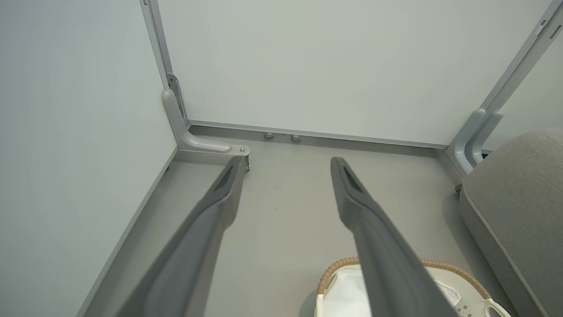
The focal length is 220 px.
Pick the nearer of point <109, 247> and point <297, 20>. Point <109, 247>.
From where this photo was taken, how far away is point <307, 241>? It's roughly 49.4cm from the lens.
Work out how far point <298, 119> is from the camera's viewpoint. It's about 71.2cm away.
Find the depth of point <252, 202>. 53.8cm.
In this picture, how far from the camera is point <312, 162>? Approximately 67.6cm.
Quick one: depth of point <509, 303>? Looks like 42.2cm.
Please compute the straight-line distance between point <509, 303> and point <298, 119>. Around 67.8cm, point to point.
